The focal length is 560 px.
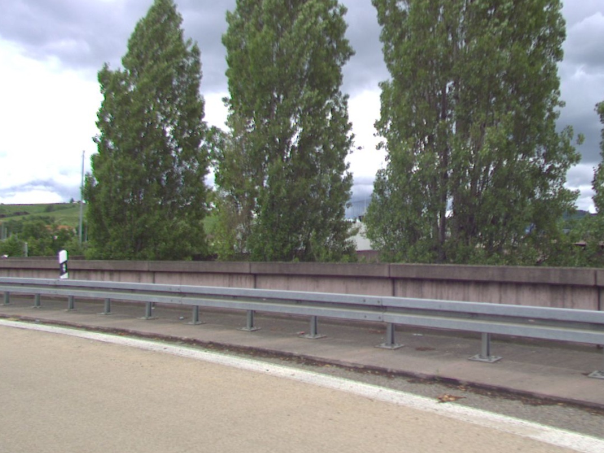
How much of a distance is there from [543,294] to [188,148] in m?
25.3

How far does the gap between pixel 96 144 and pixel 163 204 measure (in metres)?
4.13

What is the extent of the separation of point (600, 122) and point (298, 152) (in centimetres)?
1353

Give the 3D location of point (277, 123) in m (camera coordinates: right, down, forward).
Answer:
(-0.93, -3.99, 23.04)

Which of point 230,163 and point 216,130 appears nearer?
point 230,163

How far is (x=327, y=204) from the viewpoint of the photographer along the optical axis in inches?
896

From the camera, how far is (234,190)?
23501mm

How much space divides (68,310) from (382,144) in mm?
10875

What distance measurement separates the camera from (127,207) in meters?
27.6

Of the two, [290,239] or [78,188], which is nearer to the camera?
[290,239]

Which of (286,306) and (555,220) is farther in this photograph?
(555,220)

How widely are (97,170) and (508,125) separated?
67.8ft

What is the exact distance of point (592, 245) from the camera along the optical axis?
14173 millimetres

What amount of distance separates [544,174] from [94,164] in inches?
869

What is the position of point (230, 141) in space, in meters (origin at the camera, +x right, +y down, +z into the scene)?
(-2.77, -3.29, 23.12)

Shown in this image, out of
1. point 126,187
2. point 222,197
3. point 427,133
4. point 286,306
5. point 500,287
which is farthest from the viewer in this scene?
point 126,187

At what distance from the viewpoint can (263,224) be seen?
73.8 ft

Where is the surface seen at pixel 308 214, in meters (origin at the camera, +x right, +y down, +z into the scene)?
(0.30, -0.46, 22.85)

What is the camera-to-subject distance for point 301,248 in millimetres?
22740

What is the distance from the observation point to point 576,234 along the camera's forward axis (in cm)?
1684

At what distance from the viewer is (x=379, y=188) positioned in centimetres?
1784

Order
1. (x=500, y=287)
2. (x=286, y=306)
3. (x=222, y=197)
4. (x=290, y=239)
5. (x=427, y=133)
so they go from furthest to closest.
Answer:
(x=222, y=197)
(x=290, y=239)
(x=427, y=133)
(x=286, y=306)
(x=500, y=287)

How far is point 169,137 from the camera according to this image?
2882 cm
